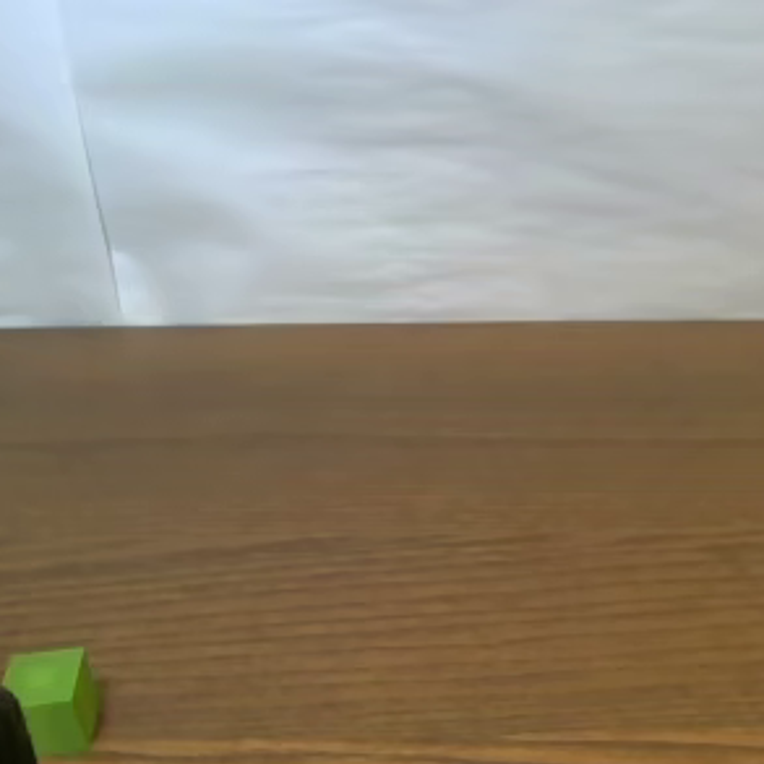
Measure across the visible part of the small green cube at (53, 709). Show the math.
True size ≈ 3.6 cm
Opposite edges: (46, 653), (59, 754)
Apparent size = √((59 - 46)² + (754 - 653)²) = 102 px
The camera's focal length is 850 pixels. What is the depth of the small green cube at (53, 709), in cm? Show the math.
Distance from the camera = focal length · true size / apparent size = 850 · 3.6 / 102 = 30.0 cm
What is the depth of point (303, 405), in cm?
52.3
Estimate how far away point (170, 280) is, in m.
0.610
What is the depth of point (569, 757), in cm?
30.2
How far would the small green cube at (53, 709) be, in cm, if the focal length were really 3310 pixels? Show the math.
Distance from the camera = focal length · true size / apparent size = 3310 · 3.6 / 102 = 116.8 cm
